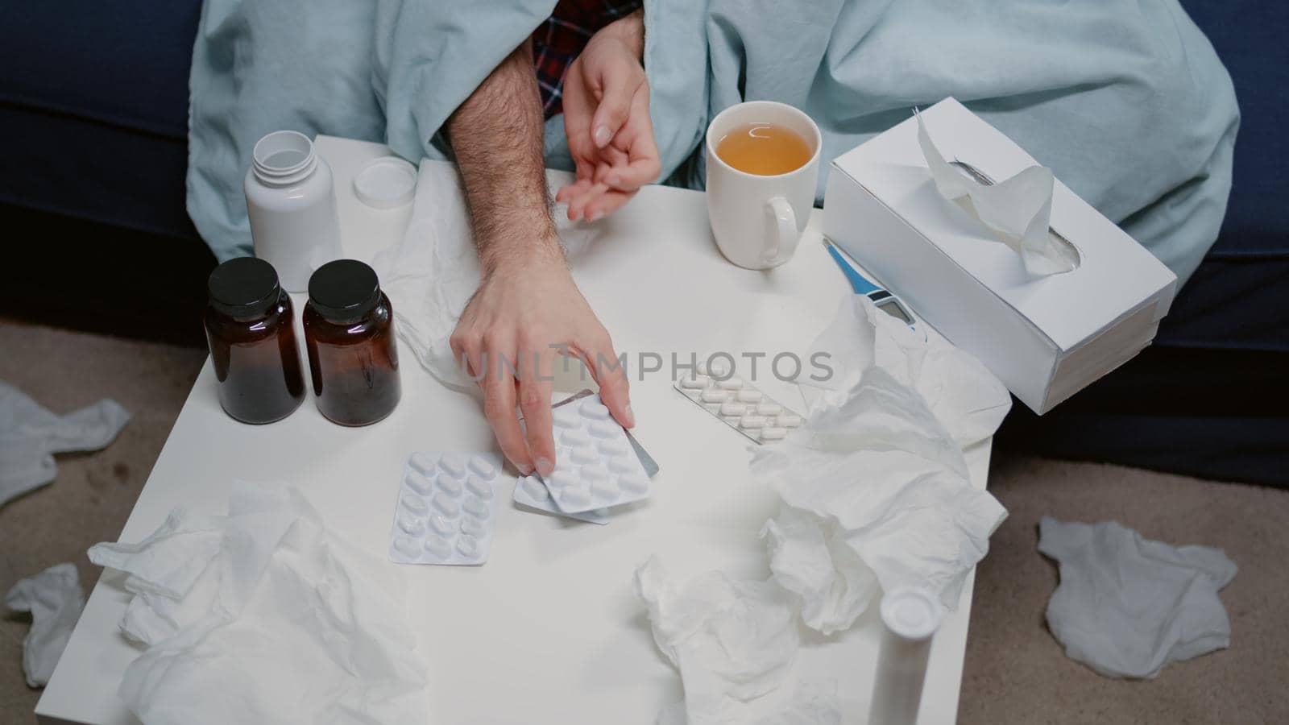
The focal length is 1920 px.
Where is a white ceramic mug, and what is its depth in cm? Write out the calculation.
Pixel: (757, 197)
Opposite edges: (754, 268), (766, 101)
Size in the image = sqrt((766 - 754)^2 + (268 - 101)^2) = 167 px
Physical size ≈ 10.2 cm
Distance = focal length * physical size / size in the image = 1920 * 10.2 / 167 = 117.3 cm
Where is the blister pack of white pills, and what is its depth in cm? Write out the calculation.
Pixel: (739, 404)
Opposite edges: (683, 377), (790, 431)
Size in the image = sqrt((790 - 683)^2 + (431 - 377)^2) = 120 px
Physical size ≈ 7.1 cm
Distance = focal length * physical size / size in the image = 1920 * 7.1 / 120 = 113.6 cm
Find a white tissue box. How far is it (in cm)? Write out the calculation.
Pixel: (989, 271)
Opposite edges: (837, 158), (1136, 354)
Size in the image = sqrt((1136 - 837)^2 + (354 - 158)^2) = 358 px
Physical size ≈ 21.3 cm
Distance = focal length * physical size / size in the image = 1920 * 21.3 / 358 = 114.2 cm
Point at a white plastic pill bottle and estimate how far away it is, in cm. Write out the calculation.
Pixel: (292, 208)
Opposite edges: (280, 130), (303, 291)
Size in the image = sqrt((303 - 280)^2 + (291 - 130)^2) = 163 px
Physical size ≈ 9.7 cm
Distance = focal length * physical size / size in the image = 1920 * 9.7 / 163 = 114.3 cm
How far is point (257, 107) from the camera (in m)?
1.297
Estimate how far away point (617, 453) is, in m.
1.098
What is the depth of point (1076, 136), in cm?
128.1
